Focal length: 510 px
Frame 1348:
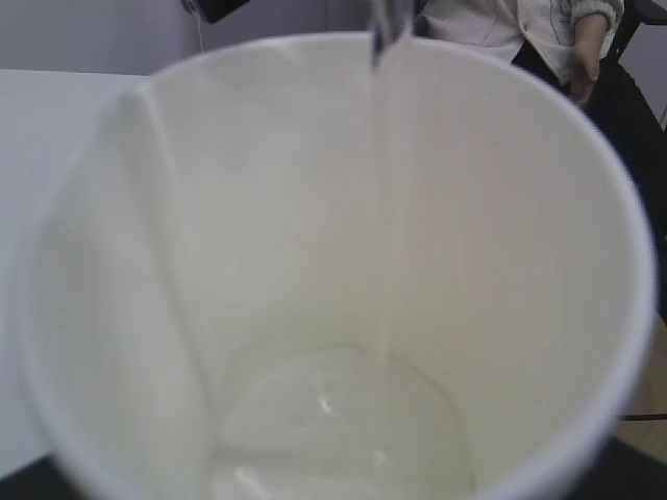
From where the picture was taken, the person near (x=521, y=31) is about 107.1 cm away.
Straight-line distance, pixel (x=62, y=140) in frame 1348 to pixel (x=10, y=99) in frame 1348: 11.3 cm.
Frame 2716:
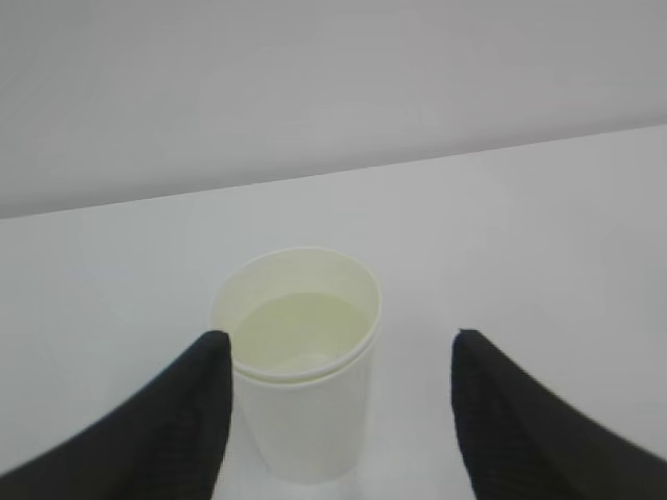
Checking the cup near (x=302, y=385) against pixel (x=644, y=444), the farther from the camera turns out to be pixel (x=644, y=444).
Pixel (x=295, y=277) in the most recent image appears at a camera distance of 23.4 cm.
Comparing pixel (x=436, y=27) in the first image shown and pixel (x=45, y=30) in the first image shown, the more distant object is pixel (x=436, y=27) in the first image shown.
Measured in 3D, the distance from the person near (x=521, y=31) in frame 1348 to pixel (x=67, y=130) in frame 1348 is 92.7 cm.
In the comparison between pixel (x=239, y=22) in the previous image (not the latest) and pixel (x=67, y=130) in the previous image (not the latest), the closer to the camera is pixel (x=67, y=130) in the previous image (not the latest).
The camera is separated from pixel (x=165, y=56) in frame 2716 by 40.6 cm.
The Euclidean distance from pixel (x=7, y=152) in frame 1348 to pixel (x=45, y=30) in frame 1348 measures 38.3 cm.
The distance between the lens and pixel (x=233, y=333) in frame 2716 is 21.3 cm.
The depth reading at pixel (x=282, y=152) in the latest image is 47.8 cm.
